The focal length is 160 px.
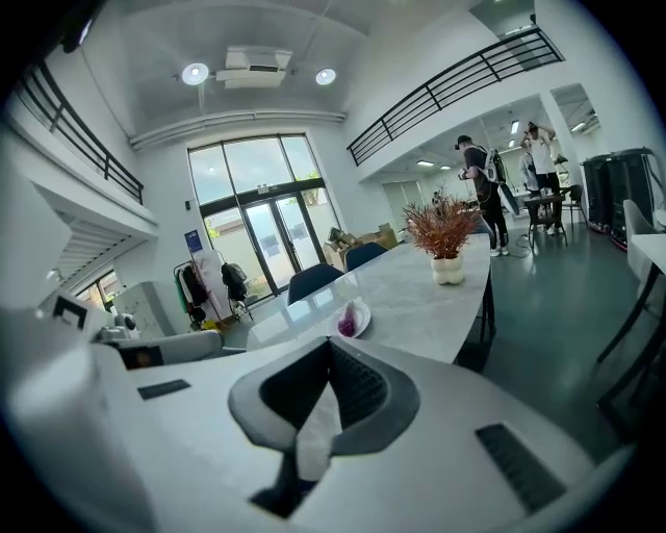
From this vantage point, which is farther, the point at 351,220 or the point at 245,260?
the point at 351,220

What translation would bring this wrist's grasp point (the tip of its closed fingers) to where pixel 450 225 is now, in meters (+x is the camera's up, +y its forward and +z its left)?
(0.149, 0.238, -0.315)

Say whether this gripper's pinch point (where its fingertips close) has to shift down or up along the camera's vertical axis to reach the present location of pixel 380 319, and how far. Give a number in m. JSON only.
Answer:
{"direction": "down", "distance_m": 0.099}

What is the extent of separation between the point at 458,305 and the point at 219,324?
12.270 ft

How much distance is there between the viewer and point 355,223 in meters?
4.656

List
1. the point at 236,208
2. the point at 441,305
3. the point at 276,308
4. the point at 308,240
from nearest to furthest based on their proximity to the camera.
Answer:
the point at 441,305, the point at 276,308, the point at 236,208, the point at 308,240

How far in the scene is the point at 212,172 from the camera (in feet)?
10.148

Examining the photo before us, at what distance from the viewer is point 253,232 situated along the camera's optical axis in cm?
363.8

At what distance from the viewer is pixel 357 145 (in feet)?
14.260

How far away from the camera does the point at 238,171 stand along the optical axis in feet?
11.219

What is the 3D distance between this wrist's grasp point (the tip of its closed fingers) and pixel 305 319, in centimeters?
48.2

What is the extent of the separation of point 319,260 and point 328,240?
0.636 metres

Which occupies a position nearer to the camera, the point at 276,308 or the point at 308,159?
the point at 276,308

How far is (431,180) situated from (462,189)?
1306 millimetres

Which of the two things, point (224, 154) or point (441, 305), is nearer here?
point (441, 305)

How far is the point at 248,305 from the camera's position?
345.5 centimetres

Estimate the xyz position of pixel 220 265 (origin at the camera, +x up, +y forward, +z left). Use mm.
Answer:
(-70, 2786, 2239)

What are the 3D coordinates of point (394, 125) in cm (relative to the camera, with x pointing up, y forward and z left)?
(362.1, 319.6, -168.2)

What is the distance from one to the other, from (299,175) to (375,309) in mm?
4779

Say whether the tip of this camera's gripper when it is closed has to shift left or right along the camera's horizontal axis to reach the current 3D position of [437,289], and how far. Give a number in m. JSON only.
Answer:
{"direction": "right", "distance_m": 0.321}

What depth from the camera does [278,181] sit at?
3927mm

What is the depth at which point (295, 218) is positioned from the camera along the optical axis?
4.166 m

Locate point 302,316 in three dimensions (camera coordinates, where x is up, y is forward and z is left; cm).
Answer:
(-21.0, 58.2, 11.1)

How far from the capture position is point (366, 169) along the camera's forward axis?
438.7cm

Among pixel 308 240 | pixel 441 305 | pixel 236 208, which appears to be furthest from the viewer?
pixel 308 240

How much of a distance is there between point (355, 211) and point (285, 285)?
2988 mm

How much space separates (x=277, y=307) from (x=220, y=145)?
4.532m
